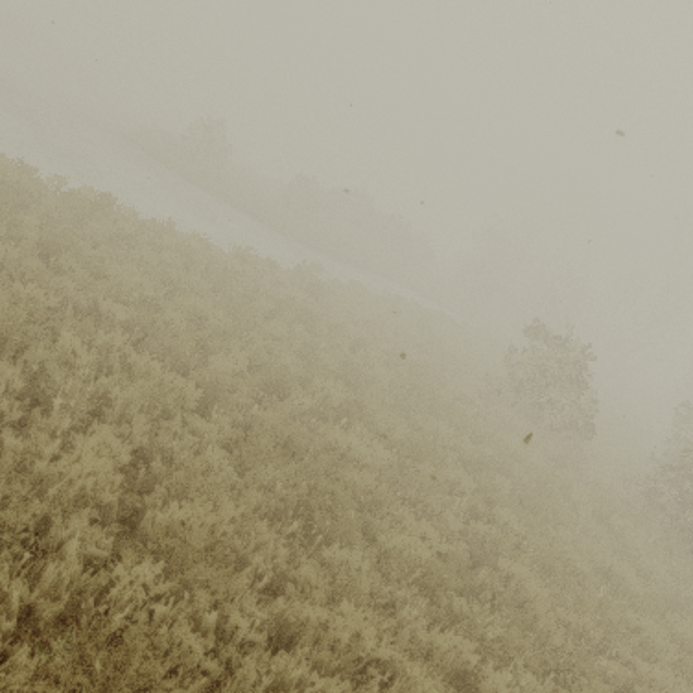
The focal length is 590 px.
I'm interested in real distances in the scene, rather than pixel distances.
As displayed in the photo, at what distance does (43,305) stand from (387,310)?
13.5 metres

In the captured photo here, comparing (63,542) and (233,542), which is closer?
(63,542)

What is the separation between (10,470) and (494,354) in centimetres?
1931

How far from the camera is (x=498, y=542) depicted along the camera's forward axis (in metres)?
8.53

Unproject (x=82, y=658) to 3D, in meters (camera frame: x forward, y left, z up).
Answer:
(4.34, 1.85, -2.11)

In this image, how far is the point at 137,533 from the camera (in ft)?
17.9

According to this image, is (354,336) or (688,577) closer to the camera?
(688,577)

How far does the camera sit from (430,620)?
6.56 metres

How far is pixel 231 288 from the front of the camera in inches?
496

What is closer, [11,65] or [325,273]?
[325,273]

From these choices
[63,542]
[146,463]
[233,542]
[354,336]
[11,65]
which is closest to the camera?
[63,542]

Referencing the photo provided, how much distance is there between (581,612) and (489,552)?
1.22 m

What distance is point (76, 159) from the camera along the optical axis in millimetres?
18356

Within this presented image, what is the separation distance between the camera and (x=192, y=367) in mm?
8713

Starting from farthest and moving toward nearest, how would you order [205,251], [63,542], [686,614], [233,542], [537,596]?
[205,251] → [686,614] → [537,596] → [233,542] → [63,542]

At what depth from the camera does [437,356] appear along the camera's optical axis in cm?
1697

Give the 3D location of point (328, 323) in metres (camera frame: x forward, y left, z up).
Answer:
(15.38, 0.50, 0.70)

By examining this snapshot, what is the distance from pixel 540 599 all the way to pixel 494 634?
4.30 feet

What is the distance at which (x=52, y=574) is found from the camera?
4.41 metres

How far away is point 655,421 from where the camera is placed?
32926 mm

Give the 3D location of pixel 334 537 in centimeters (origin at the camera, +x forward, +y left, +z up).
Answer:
(664, 16, -196)
